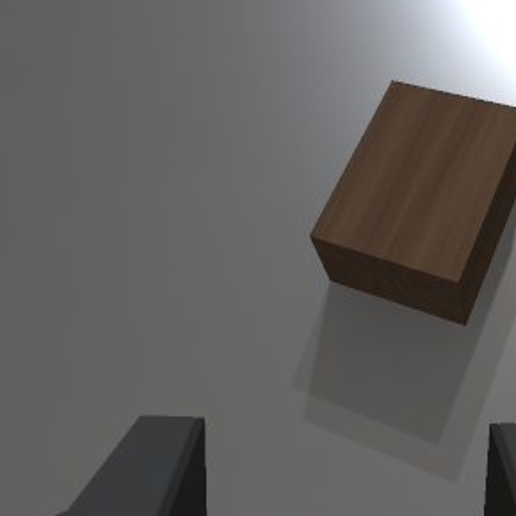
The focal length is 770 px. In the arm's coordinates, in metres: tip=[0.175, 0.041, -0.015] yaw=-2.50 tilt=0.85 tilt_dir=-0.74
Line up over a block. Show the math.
Block: at (426, 200)
Where the gripper would land, going straight down: below the picture
Offset right in the picture ≈ 0.007 m
Offset up in the picture ≈ 0.065 m
Picture right, in the arm's axes = (cos(yaw), sin(yaw)) = (cos(-2.50), sin(-2.50)) = (-0.801, -0.598)
Picture up, in the arm's axes = (-sin(yaw), cos(yaw)) = (0.598, -0.801)
Move = offset right · picture right + offset up · picture up = 0.007 · (-0.801, -0.598) + 0.065 · (0.598, -0.801) = (0.033, -0.056) m
Goal = tip + move = (0.175, 0.041) + (0.033, -0.056) = (0.208, -0.015) m
Distance to move = √(0.033² + (-0.056)²) = 0.065 m
Lined up before moving (within 0.02 m)? 0.065 ≥ 0.02, so no
